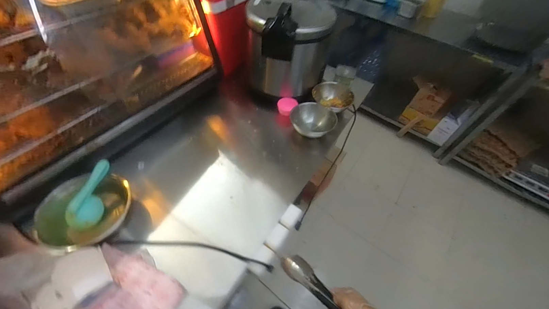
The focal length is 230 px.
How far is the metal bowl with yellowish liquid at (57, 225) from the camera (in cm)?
68.1
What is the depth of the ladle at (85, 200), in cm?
69.8
